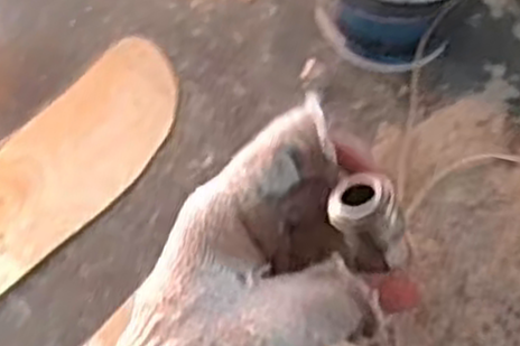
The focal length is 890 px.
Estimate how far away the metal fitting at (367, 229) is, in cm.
32.4
